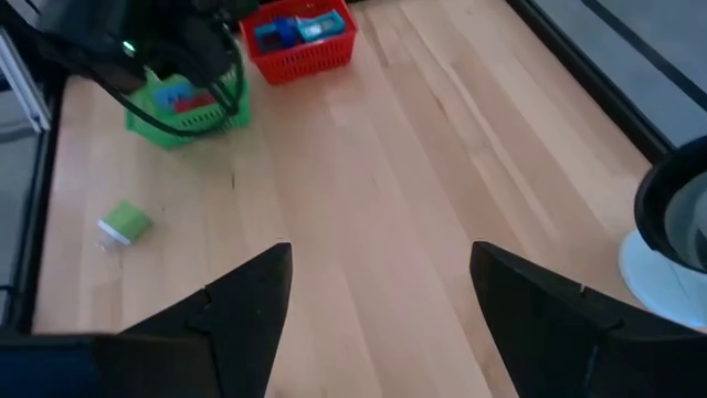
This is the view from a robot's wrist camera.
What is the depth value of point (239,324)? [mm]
69 mm.
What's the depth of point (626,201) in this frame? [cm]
39.9 cm.
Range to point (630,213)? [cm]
39.1 cm.
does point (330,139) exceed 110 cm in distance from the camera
No.
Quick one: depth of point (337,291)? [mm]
373 mm.
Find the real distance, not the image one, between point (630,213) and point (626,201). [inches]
0.6 in.
